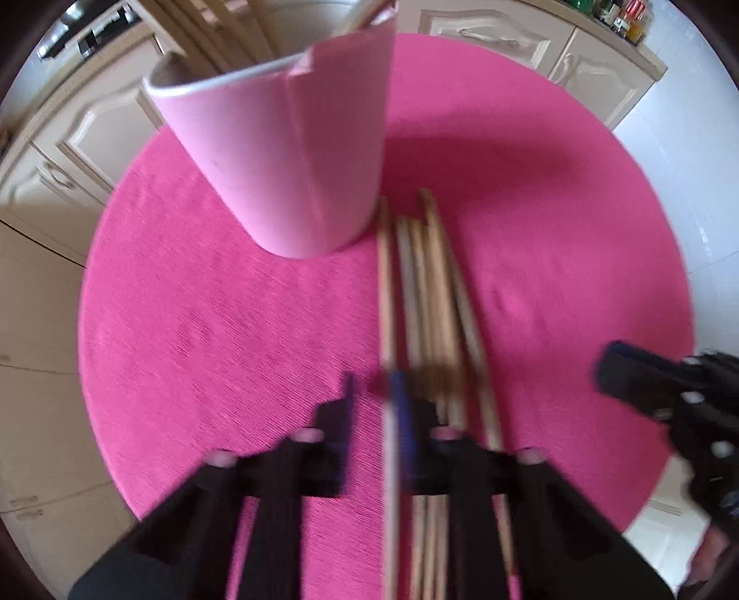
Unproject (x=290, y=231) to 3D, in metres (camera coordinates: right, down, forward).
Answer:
(-0.036, -0.034, 0.118)

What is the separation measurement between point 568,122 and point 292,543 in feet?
1.143

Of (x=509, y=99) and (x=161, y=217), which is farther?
(x=509, y=99)

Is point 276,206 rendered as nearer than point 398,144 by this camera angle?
Yes

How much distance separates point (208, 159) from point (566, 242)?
203 mm

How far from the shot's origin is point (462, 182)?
161 mm

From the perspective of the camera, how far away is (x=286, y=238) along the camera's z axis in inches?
4.87

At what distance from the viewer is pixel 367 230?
152 mm

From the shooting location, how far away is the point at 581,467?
12.3 cm

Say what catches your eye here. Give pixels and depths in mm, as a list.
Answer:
- fuzzy pink round mat [184,323]: 138 mm

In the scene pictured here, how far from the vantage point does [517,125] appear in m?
0.178

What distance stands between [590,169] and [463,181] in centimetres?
14.3

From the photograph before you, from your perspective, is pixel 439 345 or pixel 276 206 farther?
pixel 439 345

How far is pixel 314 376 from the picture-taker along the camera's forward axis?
135 millimetres

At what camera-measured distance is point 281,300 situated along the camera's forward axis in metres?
0.142

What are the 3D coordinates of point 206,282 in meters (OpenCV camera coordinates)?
(-0.095, -0.015, 0.143)

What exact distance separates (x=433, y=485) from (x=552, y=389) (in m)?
0.114

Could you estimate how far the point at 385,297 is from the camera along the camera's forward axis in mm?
140
